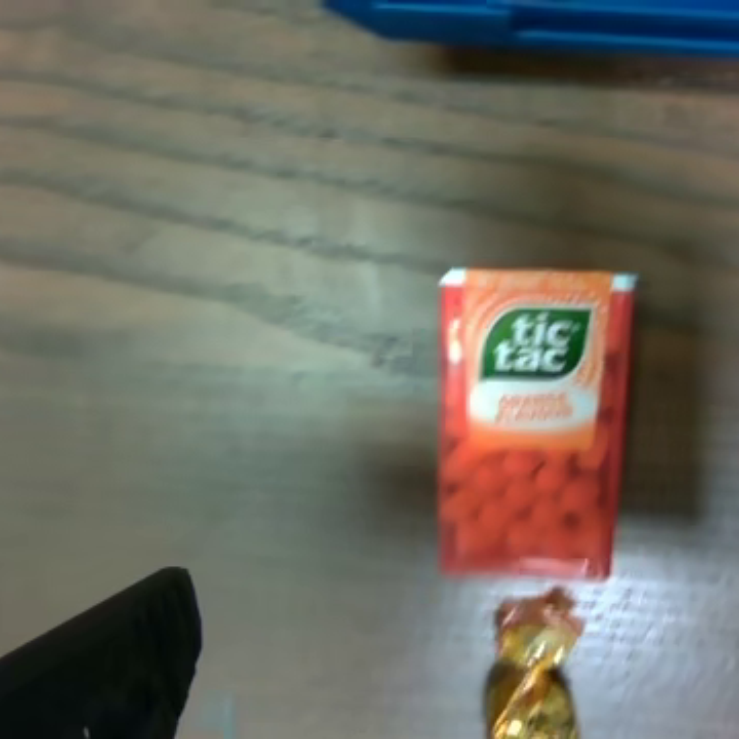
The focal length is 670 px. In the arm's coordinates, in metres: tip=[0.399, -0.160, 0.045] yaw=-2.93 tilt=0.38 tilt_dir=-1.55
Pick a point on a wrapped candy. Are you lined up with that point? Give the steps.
Wrapped candy: pixel (530, 668)
Going straight down, the gripper lands at: (471, 525)
Offset right in the image ≈ 0.014 m
Offset up in the image ≈ -0.037 m
Image right, in the arm's axes = (cos(yaw), sin(yaw)) = (cos(-2.93), sin(-2.93)) = (-0.978, -0.210)
Image up, in the arm's axes = (-sin(yaw), cos(yaw)) = (0.210, -0.978)
Move = offset right × image right + offset up × image up = 0.014 × (-0.978, -0.210) + (-0.037) × (0.210, -0.978) = (-0.021, 0.033) m
Target = tip + move = (0.399, -0.160) + (-0.021, 0.033) = (0.378, -0.127) m
Distance to move = √((-0.021)² + 0.033²) = 0.039 m
Lined up (within 0.02 m)? 0.039 ≥ 0.02, so no
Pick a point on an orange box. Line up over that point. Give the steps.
Orange box: pixel (534, 419)
Going straight down, the gripper lands at: (471, 525)
Offset right in the image ≈ 0.012 m
Offset up in the image ≈ 0.023 m
Image right, in the arm's axes = (cos(yaw), sin(yaw)) = (cos(-2.93), sin(-2.93)) = (-0.978, -0.210)
Image up, in the arm's axes = (-sin(yaw), cos(yaw)) = (0.210, -0.978)
Move = offset right × image right + offset up × image up = 0.012 × (-0.978, -0.210) + 0.023 × (0.210, -0.978) = (-0.007, -0.025) m
Target = tip + move = (0.399, -0.160) + (-0.007, -0.025) = (0.392, -0.185) m
Distance to move = √((-0.007)² + (-0.025)²) = 0.026 m
Lined up already (within 0.02 m)? 0.026 ≥ 0.02, so no
